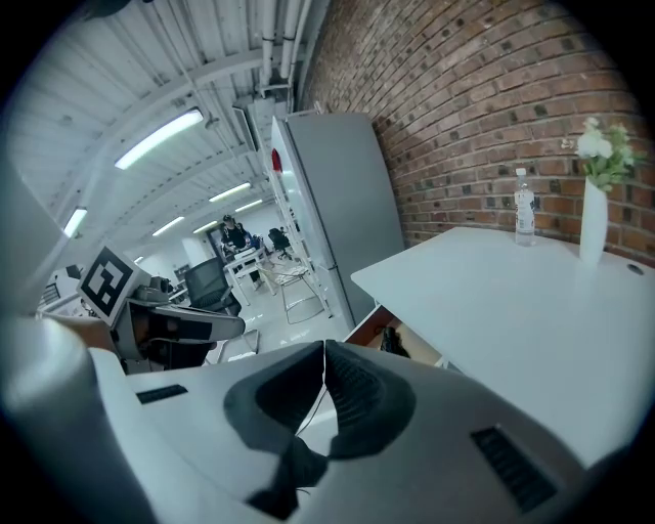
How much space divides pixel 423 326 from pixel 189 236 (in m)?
5.063

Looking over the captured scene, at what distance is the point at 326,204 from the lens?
0.732m

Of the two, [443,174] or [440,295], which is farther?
[443,174]

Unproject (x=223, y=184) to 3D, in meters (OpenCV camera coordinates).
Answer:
(-2.771, -2.114, 3.416)

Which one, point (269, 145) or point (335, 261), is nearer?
point (335, 261)

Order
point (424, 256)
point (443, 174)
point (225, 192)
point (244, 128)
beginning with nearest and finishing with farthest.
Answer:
point (424, 256) < point (443, 174) < point (244, 128) < point (225, 192)

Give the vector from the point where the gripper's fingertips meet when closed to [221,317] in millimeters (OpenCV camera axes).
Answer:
(-103, 3, 32)

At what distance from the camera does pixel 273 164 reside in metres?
0.817

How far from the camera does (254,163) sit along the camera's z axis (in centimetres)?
314.3

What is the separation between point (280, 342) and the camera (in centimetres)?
134.7

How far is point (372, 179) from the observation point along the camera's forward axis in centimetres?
77.5

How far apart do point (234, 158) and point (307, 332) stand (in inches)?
126.17

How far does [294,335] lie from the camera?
138.5 cm

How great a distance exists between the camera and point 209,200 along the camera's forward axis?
127.79 inches

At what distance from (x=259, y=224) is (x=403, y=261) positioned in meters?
4.054

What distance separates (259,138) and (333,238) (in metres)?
1.103

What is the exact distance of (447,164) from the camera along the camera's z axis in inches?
19.92

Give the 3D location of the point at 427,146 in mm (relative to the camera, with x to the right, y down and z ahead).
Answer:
(467, -549, 549)

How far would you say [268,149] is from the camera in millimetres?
1053

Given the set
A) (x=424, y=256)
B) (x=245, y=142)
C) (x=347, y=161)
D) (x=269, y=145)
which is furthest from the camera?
(x=245, y=142)

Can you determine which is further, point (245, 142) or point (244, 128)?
point (245, 142)

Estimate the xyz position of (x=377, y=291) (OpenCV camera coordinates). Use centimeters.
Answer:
(12.8, 7.1, 38.6)

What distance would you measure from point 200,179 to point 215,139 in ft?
4.373

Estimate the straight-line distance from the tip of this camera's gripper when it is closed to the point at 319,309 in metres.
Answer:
1.600

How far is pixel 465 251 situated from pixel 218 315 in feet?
2.006

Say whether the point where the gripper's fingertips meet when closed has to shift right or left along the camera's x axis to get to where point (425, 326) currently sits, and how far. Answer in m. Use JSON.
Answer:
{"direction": "right", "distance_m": 0.177}

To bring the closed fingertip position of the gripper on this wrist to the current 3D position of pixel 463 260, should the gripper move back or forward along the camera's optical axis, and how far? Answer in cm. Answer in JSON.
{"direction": "forward", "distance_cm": 25.2}
